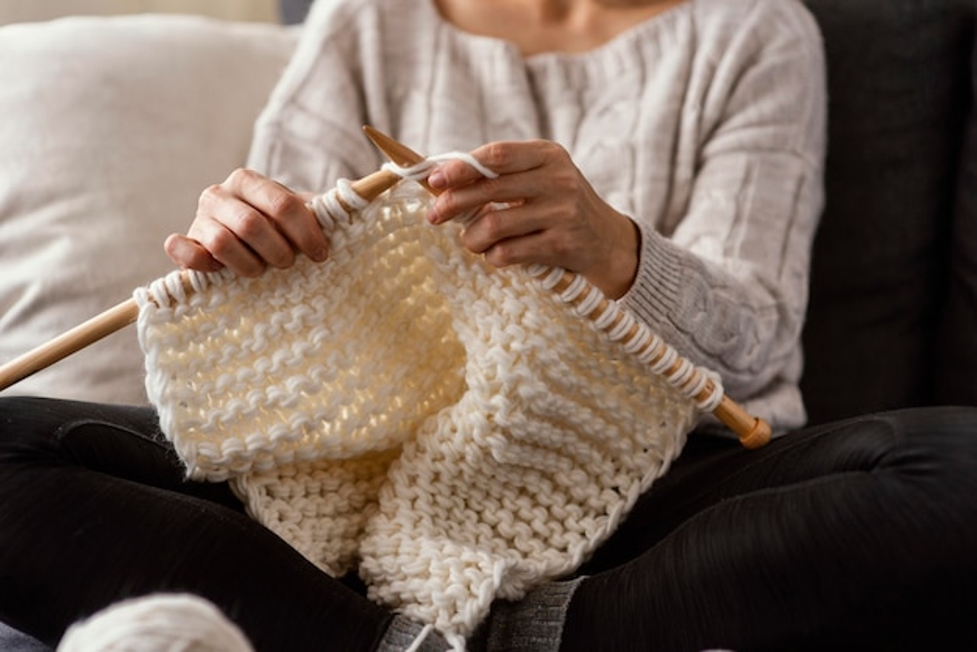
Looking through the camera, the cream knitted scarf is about 43.0 inches away.
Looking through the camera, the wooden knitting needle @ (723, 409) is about 41.9 inches away.
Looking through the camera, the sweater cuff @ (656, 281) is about 43.0 inches away.
